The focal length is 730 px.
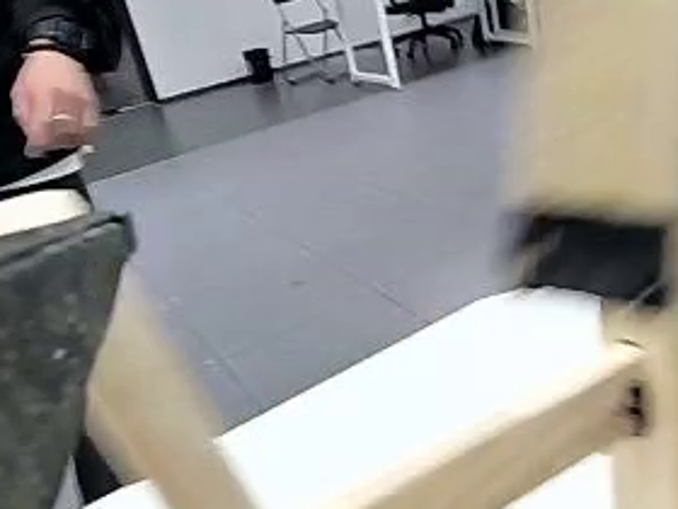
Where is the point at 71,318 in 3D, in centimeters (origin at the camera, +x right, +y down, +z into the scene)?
(-3.0, 0.7, 9.3)

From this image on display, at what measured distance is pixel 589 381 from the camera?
18.9 centimetres

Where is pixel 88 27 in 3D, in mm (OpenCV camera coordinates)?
(-279, -259, 877)

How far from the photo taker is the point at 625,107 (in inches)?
5.46

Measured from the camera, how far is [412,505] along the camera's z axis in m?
0.18

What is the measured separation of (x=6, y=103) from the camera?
2.998 ft

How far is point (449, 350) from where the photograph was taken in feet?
1.65

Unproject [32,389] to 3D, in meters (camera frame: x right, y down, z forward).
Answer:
(-0.032, 0.014, 0.085)

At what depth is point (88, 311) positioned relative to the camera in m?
0.10

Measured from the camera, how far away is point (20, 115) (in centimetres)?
88.7

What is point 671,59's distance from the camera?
0.437 ft

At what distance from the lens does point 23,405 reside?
0.08 m
